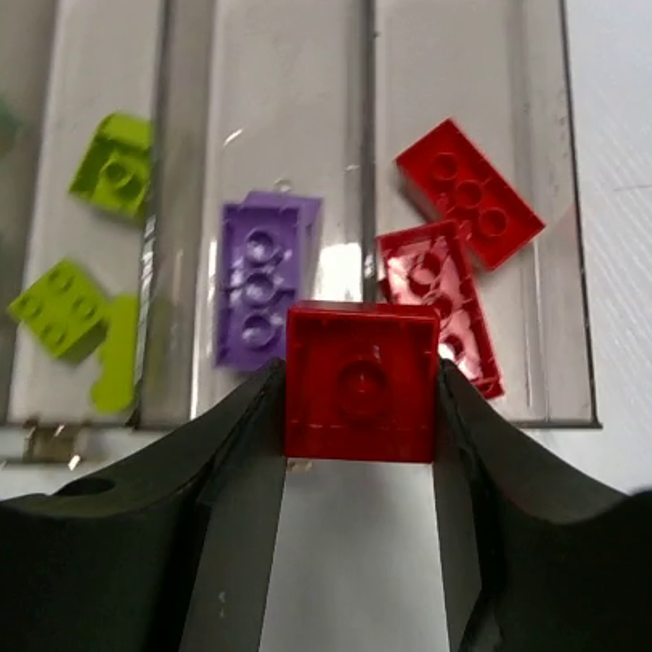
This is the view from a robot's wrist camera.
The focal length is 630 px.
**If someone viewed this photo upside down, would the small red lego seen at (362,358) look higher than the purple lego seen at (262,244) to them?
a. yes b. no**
a. yes

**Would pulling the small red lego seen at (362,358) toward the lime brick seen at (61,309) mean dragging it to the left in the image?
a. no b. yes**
b. yes

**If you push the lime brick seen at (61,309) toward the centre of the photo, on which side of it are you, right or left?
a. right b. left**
b. left

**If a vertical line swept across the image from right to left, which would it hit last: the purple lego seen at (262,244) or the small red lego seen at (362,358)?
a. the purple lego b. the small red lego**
a. the purple lego

